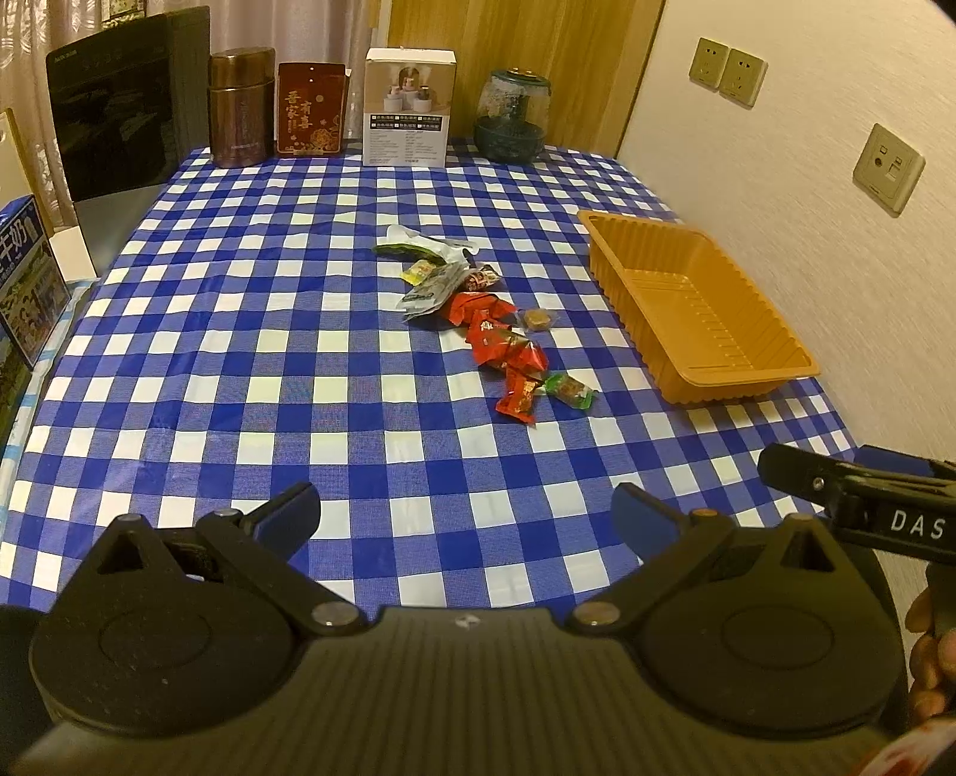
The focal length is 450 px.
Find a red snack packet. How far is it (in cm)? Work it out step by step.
Position in the image: (515, 402)
Edge pixels: (514, 417), (525, 376)
Apparent span = sqrt((525 - 514)**2 + (417 - 376)**2) = 42 px
Real span ~ 3.5 cm
Depth = focal length * real span / apparent span = 450 * 3.5 / 42 = 37.5 cm
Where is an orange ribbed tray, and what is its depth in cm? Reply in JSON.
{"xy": [708, 338], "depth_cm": 46.9}
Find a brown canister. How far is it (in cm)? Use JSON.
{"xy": [240, 74], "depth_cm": 49.5}
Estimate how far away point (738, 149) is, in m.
0.536
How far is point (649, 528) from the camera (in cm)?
10.8
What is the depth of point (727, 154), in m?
0.560
